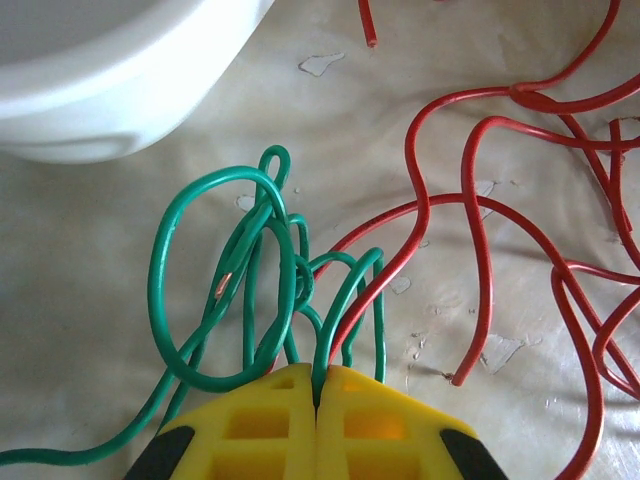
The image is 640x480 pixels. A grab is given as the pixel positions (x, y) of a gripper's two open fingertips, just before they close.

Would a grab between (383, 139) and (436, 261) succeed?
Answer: No

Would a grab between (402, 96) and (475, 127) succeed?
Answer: No

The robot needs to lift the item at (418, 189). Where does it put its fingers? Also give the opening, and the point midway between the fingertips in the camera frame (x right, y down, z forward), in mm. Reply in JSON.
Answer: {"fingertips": [[349, 176], [467, 222]], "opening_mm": 43, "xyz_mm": [32, -14, 129]}

